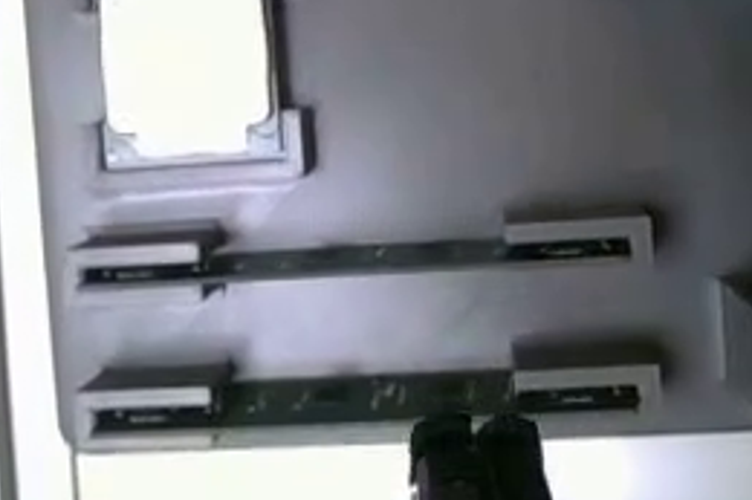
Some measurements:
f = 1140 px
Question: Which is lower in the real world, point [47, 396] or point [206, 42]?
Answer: point [47, 396]

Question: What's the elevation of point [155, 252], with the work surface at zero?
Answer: 3.0 cm

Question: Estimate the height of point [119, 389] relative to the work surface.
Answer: 2.8 cm

